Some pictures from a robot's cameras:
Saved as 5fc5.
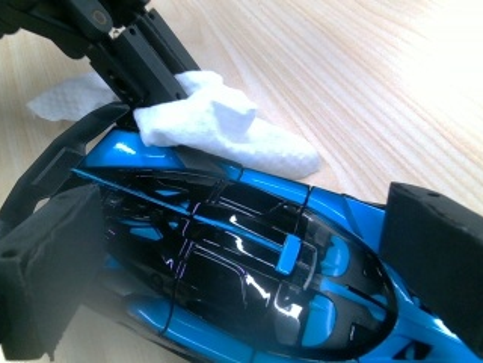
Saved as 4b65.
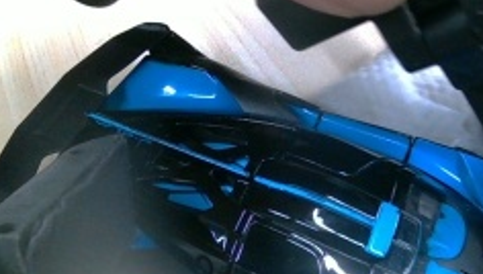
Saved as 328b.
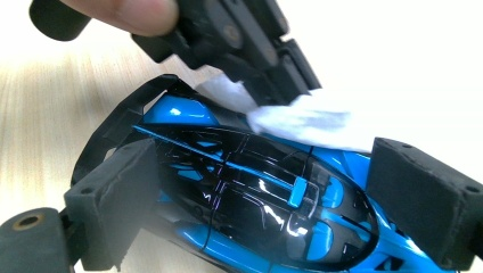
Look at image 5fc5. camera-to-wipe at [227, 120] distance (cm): 11.8
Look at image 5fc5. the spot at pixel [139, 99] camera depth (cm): 11.8
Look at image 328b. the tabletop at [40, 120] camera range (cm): 15.6
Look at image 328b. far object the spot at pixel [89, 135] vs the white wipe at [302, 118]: spot at pixel [89, 135]
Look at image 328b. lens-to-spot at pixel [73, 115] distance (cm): 15.7
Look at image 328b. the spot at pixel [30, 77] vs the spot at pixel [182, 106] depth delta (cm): 6.0
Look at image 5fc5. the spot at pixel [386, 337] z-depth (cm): 8.9
